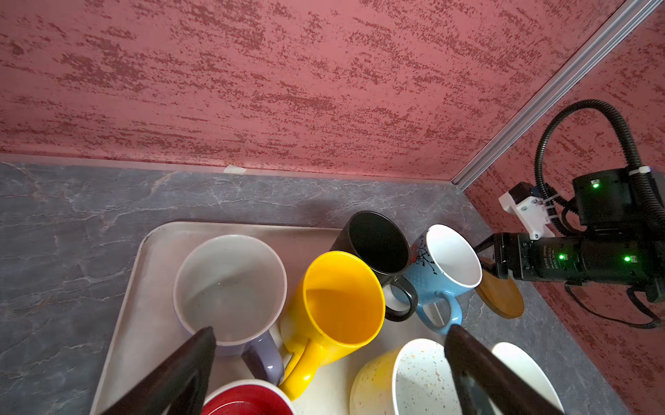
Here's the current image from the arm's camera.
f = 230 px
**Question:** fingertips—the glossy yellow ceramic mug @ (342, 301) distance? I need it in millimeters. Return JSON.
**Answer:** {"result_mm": 177}

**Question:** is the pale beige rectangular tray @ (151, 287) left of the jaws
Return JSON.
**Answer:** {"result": true}

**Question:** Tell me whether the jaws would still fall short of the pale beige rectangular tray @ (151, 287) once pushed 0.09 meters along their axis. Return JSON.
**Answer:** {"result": true}

